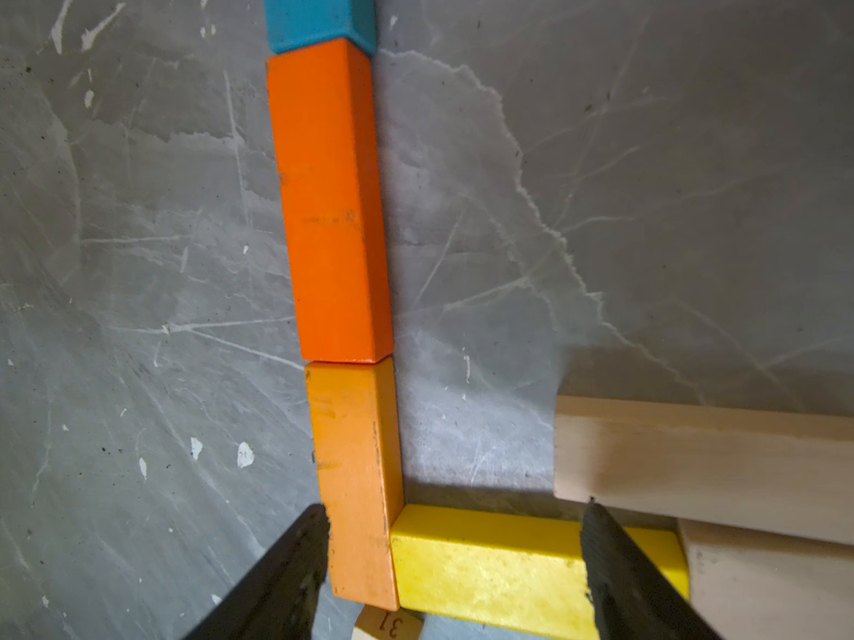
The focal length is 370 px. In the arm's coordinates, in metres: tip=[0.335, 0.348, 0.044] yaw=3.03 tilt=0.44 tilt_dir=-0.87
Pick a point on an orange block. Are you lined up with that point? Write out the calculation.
Orange block: at (321, 93)
Where the gripper would land: (482, 454)
Error right in the image ≈ -0.047 m
Error up in the image ≈ 0.109 m
Image right, in the arm's axes = (cos(yaw), sin(yaw)) = (cos(3.03), sin(3.03)) = (-0.994, 0.111)
Image up, in the arm's axes = (-sin(yaw), cos(yaw)) = (-0.111, -0.994)
Move = error right × image right + error up × image up = -0.047 × (-0.994, 0.111) + 0.109 × (-0.111, -0.994) = (0.035, -0.114) m
New position = tip + move = (0.335, 0.348) + (0.035, -0.114) = (0.370, 0.234) m
Distance to move = √(0.035² + (-0.114)²) = 0.119 m
Lined up (within 0.02 m)? 0.119 ≥ 0.02, so no
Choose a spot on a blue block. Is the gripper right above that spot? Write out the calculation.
Blue block: at (311, 17)
Where the gripper would land: (482, 454)
Error right in the image ≈ -0.050 m
Error up in the image ≈ 0.128 m
Image right, in the arm's axes = (cos(yaw), sin(yaw)) = (cos(3.03), sin(3.03)) = (-0.994, 0.111)
Image up, in the arm's axes = (-sin(yaw), cos(yaw)) = (-0.111, -0.994)
Move = error right × image right + error up × image up = -0.050 × (-0.994, 0.111) + 0.128 × (-0.111, -0.994) = (0.035, -0.133) m
New position = tip + move = (0.335, 0.348) + (0.035, -0.133) = (0.370, 0.215) m
Distance to move = √(0.035² + (-0.133)²) = 0.138 m
Lined up (within 0.02 m)? 0.138 ≥ 0.02, so no
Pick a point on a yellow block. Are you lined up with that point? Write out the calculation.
Yellow block: at (488, 568)
Where the gripper would land: (482, 454)
Error right in the image ≈ 0.006 m
Error up in the image ≈ -0.027 m
Image right, in the arm's axes = (cos(yaw), sin(yaw)) = (cos(3.03), sin(3.03)) = (-0.994, 0.111)
Image up, in the arm's axes = (-sin(yaw), cos(yaw)) = (-0.111, -0.994)
Move = error right × image right + error up × image up = 0.006 × (-0.994, 0.111) + (-0.027) × (-0.111, -0.994) = (-0.003, 0.028) m
New position = tip + move = (0.335, 0.348) + (-0.003, 0.028) = (0.332, 0.376) m
Distance to move = √((-0.003)² + 0.028²) = 0.028 m
Lined up (within 0.02 m)? 0.028 ≥ 0.02, so no
